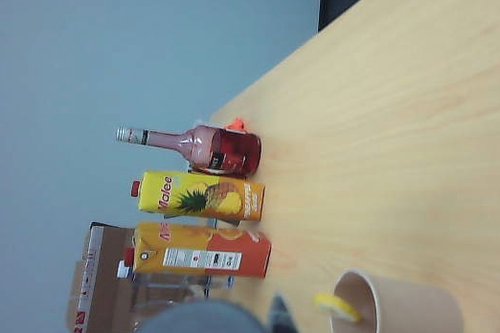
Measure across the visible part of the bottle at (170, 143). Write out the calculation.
True span ≈ 28.3 cm
Edges: (117, 135), (259, 157)
Span in pixels = √((259 - 117)² + (157 - 135)²) = 144 px
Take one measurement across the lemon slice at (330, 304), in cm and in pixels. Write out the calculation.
True span ≈ 4.3 cm
Edges: (314, 296), (359, 318)
Span in pixels = √((359 - 314)² + (318 - 296)²) = 50 px
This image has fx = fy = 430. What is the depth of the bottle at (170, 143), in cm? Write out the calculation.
Distance from the camera = focal length × true span / span in pixels = 430 × 28.3 / 144 = 84.5 cm
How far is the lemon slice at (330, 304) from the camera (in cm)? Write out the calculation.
Distance from the camera = focal length × true span / span in pixels = 430 × 4.3 / 50 = 37.0 cm
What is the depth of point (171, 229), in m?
0.737
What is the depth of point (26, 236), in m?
1.430
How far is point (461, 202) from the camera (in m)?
0.391
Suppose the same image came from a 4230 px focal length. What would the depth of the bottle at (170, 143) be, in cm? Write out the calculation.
Distance from the camera = focal length × true span / span in pixels = 4230 × 28.3 / 144 = 831.3 cm
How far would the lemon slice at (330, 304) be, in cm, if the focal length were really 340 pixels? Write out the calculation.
Distance from the camera = focal length × true span / span in pixels = 340 × 4.3 / 50 = 29.2 cm
